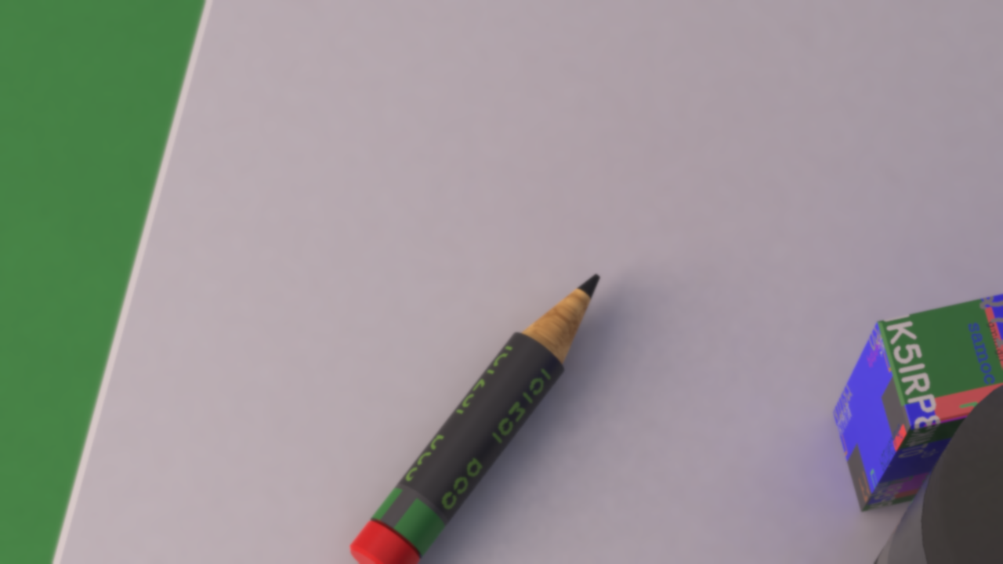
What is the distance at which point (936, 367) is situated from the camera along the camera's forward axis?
2.548ft

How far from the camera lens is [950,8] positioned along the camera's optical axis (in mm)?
888

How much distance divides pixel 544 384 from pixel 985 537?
0.576ft

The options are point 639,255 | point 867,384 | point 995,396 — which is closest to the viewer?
point 995,396

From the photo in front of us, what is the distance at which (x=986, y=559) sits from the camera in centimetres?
69.0

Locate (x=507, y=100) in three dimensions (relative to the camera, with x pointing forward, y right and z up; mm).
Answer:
(874, 2, 46)

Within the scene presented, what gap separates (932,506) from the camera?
2.334ft

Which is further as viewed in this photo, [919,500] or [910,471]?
[910,471]

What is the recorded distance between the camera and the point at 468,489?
0.830 m

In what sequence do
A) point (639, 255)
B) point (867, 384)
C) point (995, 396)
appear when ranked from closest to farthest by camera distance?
point (995, 396), point (867, 384), point (639, 255)

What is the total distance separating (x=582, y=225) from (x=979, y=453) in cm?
19.6

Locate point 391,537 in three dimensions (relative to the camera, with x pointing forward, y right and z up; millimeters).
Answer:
(821, -26, -62)

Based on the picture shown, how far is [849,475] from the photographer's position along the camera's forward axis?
2.779ft

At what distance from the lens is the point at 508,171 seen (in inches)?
34.19

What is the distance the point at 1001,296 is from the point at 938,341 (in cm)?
1.9

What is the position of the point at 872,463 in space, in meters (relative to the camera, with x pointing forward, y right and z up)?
(0.818, 0.089, -0.043)

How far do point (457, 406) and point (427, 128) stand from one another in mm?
78

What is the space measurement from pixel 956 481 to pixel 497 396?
165mm

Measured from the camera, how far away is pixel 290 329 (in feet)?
2.797

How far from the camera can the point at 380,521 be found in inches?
32.47

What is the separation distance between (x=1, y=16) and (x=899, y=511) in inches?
38.08
